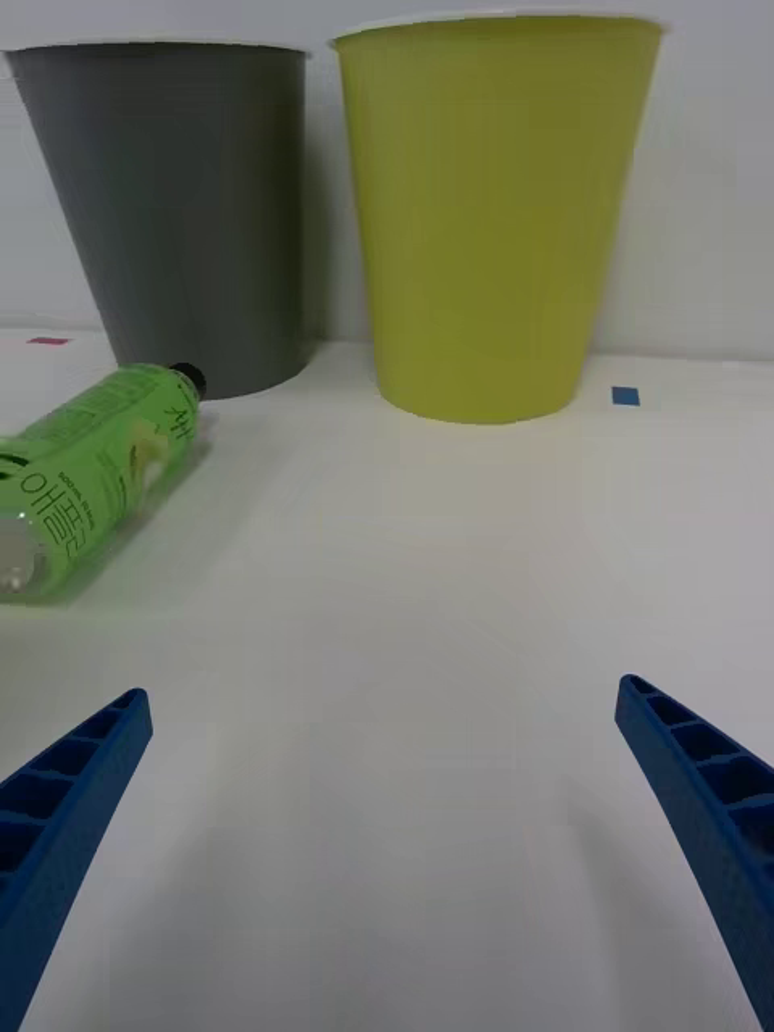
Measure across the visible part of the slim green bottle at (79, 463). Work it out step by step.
Real span ~ 5.9 cm
Endpoints: (40, 421), (126, 513)
Span in the image = sqrt((126 - 40)**2 + (513 - 421)**2) = 126 px
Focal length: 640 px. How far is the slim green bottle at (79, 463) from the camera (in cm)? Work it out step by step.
Distance from the camera = focal length * real span / span in the image = 640 * 5.9 / 126 = 30.0 cm
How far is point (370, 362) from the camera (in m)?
0.57
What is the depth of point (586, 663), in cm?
25.1
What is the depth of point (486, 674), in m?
0.25
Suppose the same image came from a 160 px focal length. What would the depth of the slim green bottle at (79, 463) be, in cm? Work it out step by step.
Distance from the camera = focal length * real span / span in the image = 160 * 5.9 / 126 = 7.5 cm
